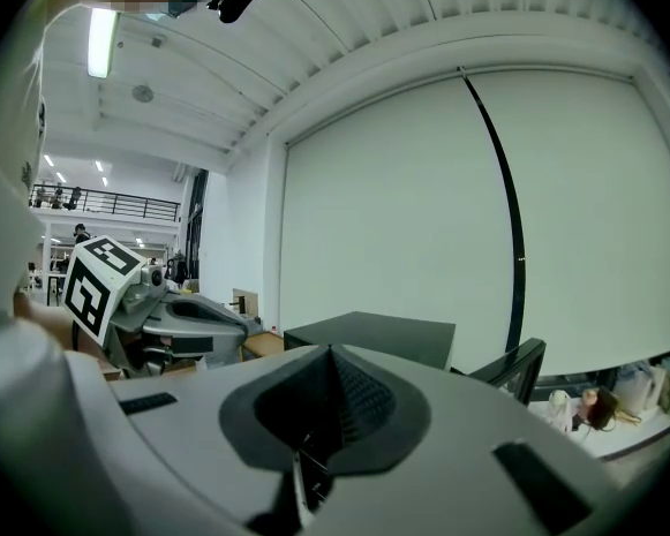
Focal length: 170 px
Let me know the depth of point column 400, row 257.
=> 3.4 feet, roughly.
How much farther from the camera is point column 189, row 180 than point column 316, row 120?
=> by 12.5 feet
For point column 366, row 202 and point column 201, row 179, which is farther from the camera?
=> That's point column 201, row 179.
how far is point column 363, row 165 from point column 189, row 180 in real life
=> Straight line: 25.2 feet.
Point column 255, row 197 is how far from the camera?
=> 5.5 feet, roughly.
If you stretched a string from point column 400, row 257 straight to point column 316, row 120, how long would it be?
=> 5.1 feet or so.
